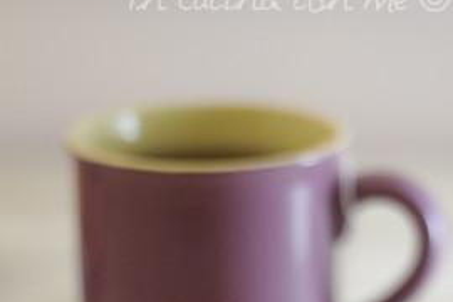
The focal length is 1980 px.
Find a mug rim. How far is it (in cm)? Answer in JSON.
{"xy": [153, 161], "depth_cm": 59.9}
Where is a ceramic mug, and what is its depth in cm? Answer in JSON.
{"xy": [220, 265], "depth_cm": 57.4}
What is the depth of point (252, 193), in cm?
57.1
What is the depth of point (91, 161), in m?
0.576
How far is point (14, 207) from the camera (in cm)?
85.8
